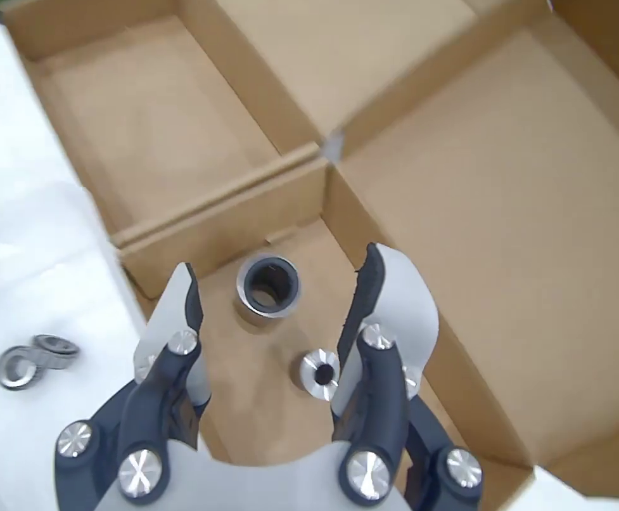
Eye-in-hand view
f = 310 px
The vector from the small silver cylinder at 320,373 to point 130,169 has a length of 28.0 cm.
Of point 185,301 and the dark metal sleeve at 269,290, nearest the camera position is point 185,301.
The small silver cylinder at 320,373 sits 23.7 cm from the camera.
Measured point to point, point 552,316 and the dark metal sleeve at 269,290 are 21.7 cm apart.
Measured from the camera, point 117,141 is 30.8 cm away.
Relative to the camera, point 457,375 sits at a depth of 26.6 cm.
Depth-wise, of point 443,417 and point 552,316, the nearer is point 552,316.
